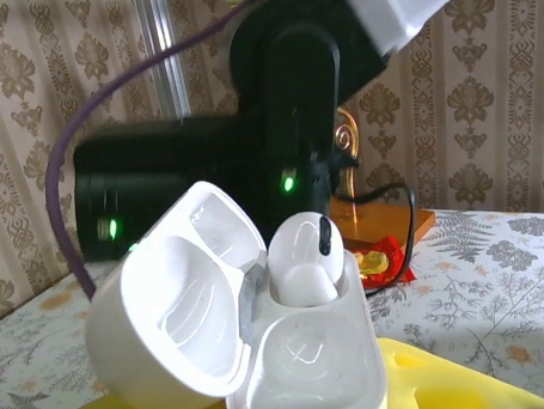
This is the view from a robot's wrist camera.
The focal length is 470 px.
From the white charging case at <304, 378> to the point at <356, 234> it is 0.597 metres.
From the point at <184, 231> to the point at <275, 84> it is 0.128 metres.
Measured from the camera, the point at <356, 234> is 0.647 metres away.
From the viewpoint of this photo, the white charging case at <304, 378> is 0.061 metres away.
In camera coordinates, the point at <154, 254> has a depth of 0.067 metres.
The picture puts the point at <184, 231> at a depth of 0.078 metres.
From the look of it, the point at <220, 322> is 0.067 metres from the camera.
